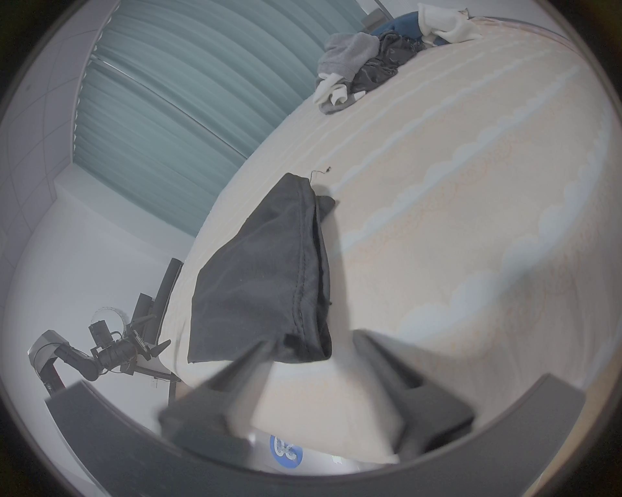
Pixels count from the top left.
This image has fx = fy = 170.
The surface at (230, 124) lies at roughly 1.23 metres from the camera.
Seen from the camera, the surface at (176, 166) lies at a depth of 1.43 metres.
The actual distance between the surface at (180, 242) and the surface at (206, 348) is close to 2.62 metres.
